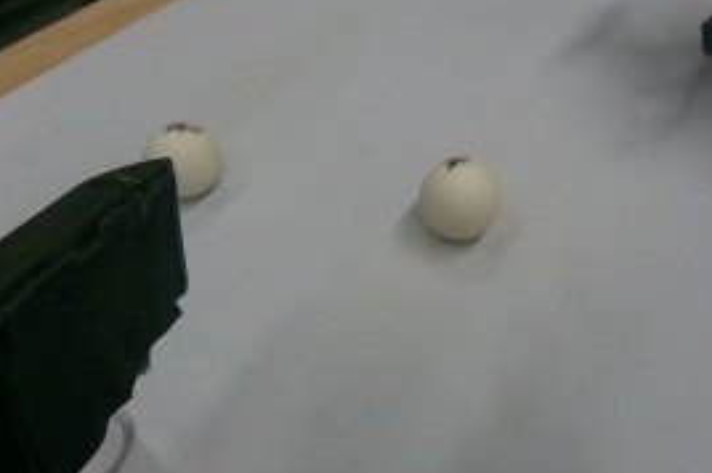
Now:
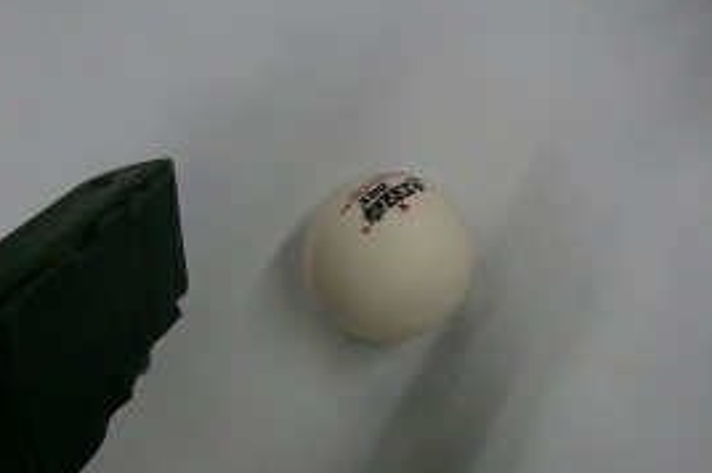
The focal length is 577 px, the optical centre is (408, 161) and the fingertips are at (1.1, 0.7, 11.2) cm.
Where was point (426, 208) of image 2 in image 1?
[475, 167]
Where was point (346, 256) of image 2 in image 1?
[439, 183]
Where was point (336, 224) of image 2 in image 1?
[434, 172]
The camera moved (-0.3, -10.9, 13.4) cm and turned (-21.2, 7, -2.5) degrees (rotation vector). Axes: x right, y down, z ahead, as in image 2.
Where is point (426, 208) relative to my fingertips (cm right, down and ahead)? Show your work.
Match in image 1: (475, 167)
Lens distortion: small
Without the rotation = (475, 167) rotated by (21.2, -7, 2.5) degrees = (410, -54)
Disparity in y = -54 - 208 = -262 px
Pixels from centre = -54 - 161 = -215 px
Depth = (focal length * move down - pixels from centre * move ahead) / disparity = (577 * (-10.9) - (-215) * 13.4) / (-262) = (-6289.3 - (-2881)) / (-262) = -3408.3 / (-262) = 13.0 cm
Right of the camera = (x - centre x) * depth / focal length = (426 - 408) * 13.0 / 577 = 0.4 cm
Down from the camera = (y - centre y) * depth / focal length = (208 - 161) * 13.0 / 577 = 1.1 cm
Offset = (right, down, depth) - fingertips = (0.4, 1.1, 13.0) - (1.1, 0.7, 11.2) = (-0.7, 0.4, 1.8) cm
Between the fingers? no
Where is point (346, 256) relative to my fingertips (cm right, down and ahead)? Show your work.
Match in image 1: (439, 183)
Lens distortion: small
Without the rotation = (439, 183) rotated by (21.2, -7, 2.5) degrees = (371, -38)
Disparity in y = -38 - 256 = -294 px
Pixels from centre = -38 - 161 = -199 px
Depth = (focal length * move down - pixels from centre * move ahead) / disparity = (577 * (-10.9) - (-199) * 13.4) / (-294) = (-6289.3 - (-2666.6)) / (-294) = -3622.7 / (-294) = 12.3 cm
Right of the camera = (x - centre x) * depth / focal length = (346 - 408) * 12.3 / 577 = -1.3 cm
Down from the camera = (y - centre y) * depth / focal length = (256 - 161) * 12.3 / 577 = 2.0 cm
Offset = (right, down, depth) - fingertips = (-1.3, 2.0, 12.3) - (1.1, 0.7, 11.2) = (-2.4, 1.3, 1.1) cm
Between the fingers? maybe
